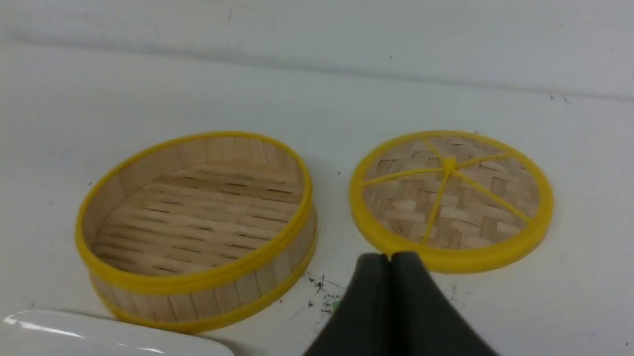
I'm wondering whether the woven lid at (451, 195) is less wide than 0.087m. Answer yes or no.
No

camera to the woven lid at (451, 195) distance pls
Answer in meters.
0.543

